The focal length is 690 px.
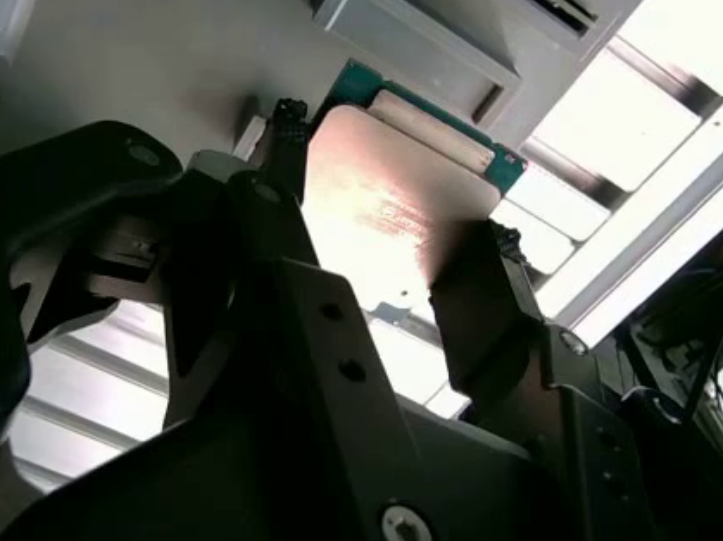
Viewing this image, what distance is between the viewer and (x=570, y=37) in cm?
16.9

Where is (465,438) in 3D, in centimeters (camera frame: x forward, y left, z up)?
(8.9, -1.3, -2.1)

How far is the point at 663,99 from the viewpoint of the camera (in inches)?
8.27

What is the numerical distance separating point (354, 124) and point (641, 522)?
85 millimetres

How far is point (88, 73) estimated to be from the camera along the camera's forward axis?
0.194 metres

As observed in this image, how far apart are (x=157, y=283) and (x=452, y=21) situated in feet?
0.399

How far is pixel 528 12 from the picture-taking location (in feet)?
0.548

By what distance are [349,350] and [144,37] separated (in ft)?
0.470

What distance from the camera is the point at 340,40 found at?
0.621ft

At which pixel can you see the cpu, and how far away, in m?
[392, 204], 0.144 m

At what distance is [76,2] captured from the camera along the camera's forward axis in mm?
183

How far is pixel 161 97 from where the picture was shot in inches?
7.84

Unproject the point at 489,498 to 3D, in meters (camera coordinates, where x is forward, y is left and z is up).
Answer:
(0.081, -0.015, -0.027)

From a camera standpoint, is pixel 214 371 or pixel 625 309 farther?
pixel 625 309

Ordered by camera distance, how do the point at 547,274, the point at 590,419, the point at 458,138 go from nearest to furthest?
the point at 590,419 < the point at 458,138 < the point at 547,274

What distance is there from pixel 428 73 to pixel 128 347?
159mm

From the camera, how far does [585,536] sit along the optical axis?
0.075 m
